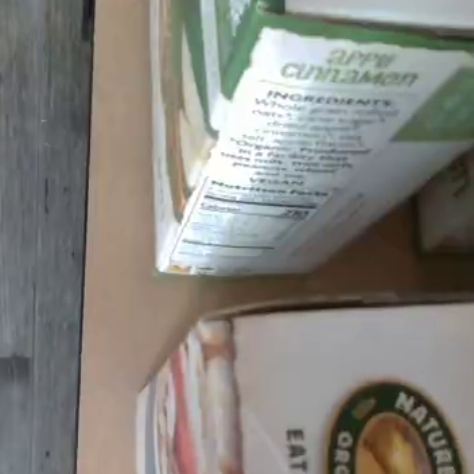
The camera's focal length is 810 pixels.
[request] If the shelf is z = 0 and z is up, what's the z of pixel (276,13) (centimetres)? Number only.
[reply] 21
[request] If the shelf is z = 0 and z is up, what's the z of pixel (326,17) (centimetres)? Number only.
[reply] 20
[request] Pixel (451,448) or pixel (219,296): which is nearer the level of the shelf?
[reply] pixel (219,296)
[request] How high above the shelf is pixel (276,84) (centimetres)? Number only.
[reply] 18
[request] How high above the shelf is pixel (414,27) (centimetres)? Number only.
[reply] 20
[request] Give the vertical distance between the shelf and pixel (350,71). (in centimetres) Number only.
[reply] 19
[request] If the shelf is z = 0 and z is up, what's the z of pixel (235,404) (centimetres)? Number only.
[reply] 20
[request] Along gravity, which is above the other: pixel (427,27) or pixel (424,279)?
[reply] pixel (427,27)
